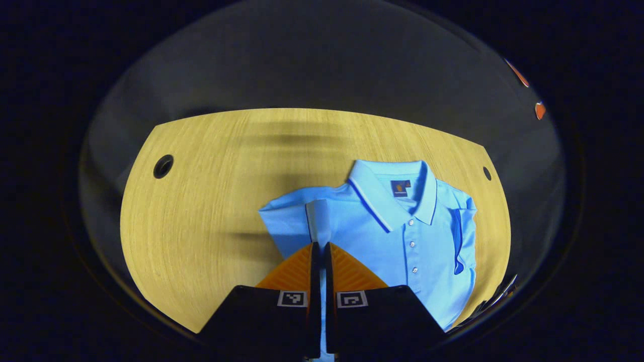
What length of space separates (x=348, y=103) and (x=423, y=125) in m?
0.230

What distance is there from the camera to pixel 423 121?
0.334 metres

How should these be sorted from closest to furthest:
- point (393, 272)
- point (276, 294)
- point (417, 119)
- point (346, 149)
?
1. point (276, 294)
2. point (393, 272)
3. point (346, 149)
4. point (417, 119)

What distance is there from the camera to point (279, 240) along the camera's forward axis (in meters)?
0.186

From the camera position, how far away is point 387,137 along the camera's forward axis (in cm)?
30.7

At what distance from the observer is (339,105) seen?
0.304 m

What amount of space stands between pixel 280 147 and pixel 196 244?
219 mm

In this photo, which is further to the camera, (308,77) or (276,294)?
(308,77)

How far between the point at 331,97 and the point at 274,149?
0.165 metres

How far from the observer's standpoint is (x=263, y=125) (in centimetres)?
27.4

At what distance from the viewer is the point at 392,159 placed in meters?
0.281

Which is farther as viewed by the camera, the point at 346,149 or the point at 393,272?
the point at 346,149

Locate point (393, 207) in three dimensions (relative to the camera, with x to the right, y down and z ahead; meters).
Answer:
(0.106, 0.040, 0.221)

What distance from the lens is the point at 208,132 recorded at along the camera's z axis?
25.1 cm

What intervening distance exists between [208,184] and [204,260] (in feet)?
0.424

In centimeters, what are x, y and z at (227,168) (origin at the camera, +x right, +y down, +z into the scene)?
(-15.1, -2.9, 22.3)

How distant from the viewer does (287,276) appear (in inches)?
3.49
